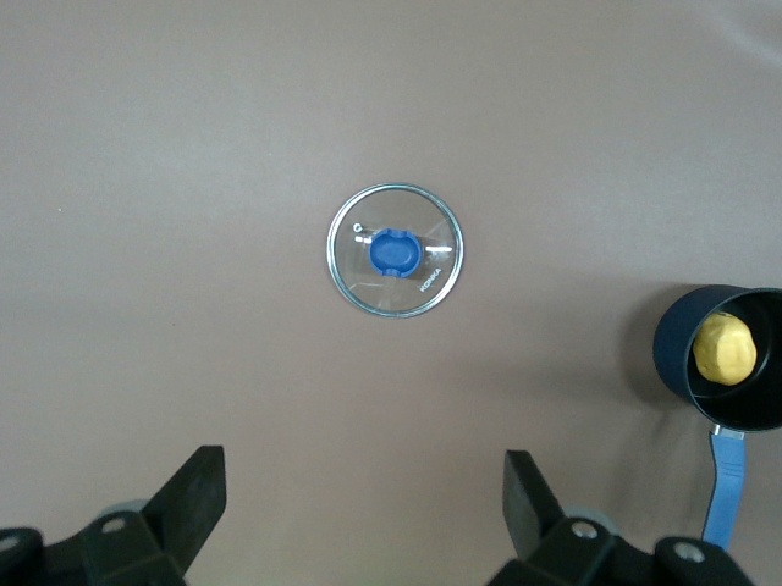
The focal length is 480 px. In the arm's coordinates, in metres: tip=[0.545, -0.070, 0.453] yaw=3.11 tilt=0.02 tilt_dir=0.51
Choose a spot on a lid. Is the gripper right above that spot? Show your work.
Lid: at (395, 249)
Going straight down, the gripper lands at: (393, 311)
Gap right in the picture ≈ 0.005 m
Gap up in the picture ≈ 0.080 m
Picture right, in the arm's axes = (cos(yaw), sin(yaw)) = (cos(3.11), sin(3.11)) = (-1.000, 0.032)
Picture up, in the arm's axes = (-sin(yaw), cos(yaw)) = (-0.032, -1.000)
Move = gap right × picture right + gap up × picture up = 0.005 × (-1.000, 0.032) + 0.080 × (-0.032, -1.000) = (-0.008, -0.080) m
Target = tip + move = (0.545, -0.070) + (-0.008, -0.080) = (0.537, -0.150) m
Distance to move = √((-0.008)² + (-0.080)²) = 0.080 m
Lined up (within 0.02 m)? 0.080 ≥ 0.02, so no
